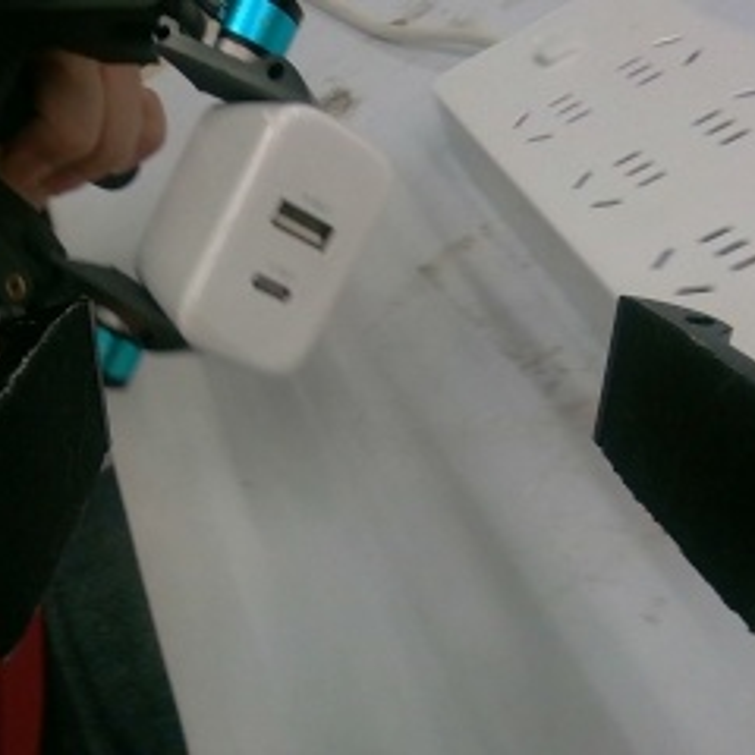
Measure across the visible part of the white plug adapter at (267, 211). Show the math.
True size ~ 4.9 cm
Edges: (199, 348), (317, 112)
Size in pixels = sqrt((317 - 199)**2 + (348 - 112)**2) = 264 px
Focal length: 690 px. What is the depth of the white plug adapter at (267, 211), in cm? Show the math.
Depth = focal length * true size / size in pixels = 690 * 4.9 / 264 = 12.8 cm
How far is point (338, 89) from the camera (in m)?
0.36
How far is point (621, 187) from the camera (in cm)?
20.3
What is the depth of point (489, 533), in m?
0.19
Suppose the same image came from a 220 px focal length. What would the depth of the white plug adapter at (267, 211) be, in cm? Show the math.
Depth = focal length * true size / size in pixels = 220 * 4.9 / 264 = 4.1 cm
